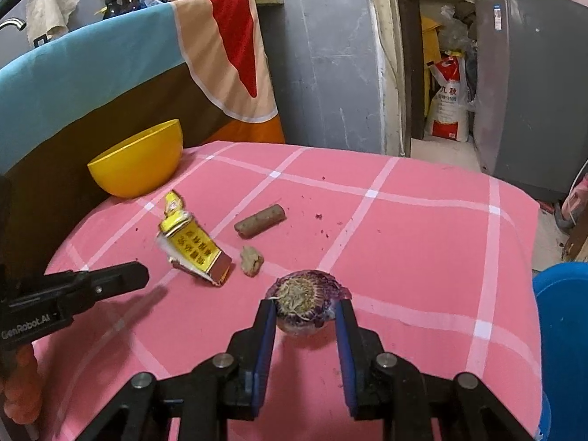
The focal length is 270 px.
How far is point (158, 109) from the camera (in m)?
0.341
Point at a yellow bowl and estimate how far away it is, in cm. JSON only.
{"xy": [137, 165], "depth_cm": 25.4}
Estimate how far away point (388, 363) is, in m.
0.074
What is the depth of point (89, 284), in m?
0.120
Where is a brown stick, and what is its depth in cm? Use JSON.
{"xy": [264, 219], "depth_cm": 21.1}
